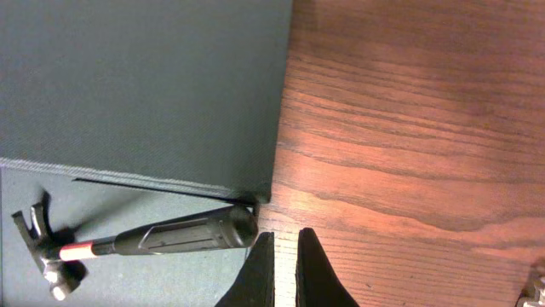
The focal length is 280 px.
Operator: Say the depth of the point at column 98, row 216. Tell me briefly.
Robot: It's 19.3 cm away.
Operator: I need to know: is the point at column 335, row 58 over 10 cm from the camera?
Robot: Yes
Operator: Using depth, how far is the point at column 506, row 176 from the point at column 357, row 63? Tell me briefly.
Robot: About 13.6 cm, straight-line.
